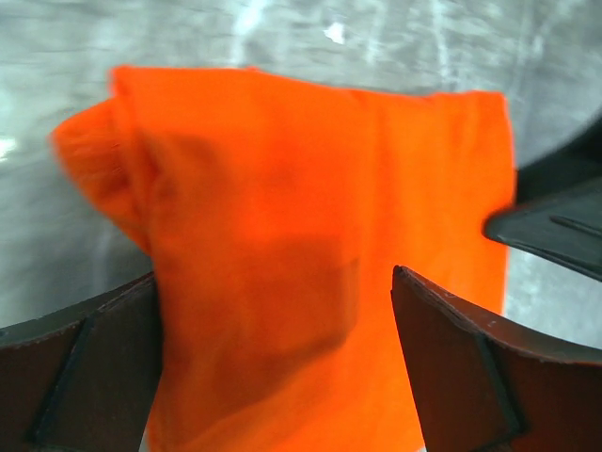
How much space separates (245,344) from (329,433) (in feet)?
0.213

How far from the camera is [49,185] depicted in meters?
0.125

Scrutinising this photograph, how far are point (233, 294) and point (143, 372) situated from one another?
1.54 inches

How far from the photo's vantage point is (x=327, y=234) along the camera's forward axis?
0.157 metres

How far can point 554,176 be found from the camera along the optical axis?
0.252 meters

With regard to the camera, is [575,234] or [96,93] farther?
[575,234]

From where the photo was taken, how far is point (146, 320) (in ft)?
0.379

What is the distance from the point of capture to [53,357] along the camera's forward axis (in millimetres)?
73

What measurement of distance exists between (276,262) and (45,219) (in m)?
0.082

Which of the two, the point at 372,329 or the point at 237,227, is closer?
the point at 237,227

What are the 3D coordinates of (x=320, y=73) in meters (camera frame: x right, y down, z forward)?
(0.010, -0.078, 0.185)

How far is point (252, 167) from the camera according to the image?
13.8 cm

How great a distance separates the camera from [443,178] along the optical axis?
202 millimetres

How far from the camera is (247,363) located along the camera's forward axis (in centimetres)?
14.0

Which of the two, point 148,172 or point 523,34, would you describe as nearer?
point 148,172

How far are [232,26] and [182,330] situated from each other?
12.6 cm

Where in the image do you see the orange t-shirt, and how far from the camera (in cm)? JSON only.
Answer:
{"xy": [310, 178], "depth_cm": 15.2}

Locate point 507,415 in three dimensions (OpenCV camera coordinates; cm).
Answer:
(3.8, 3.4, 6.6)
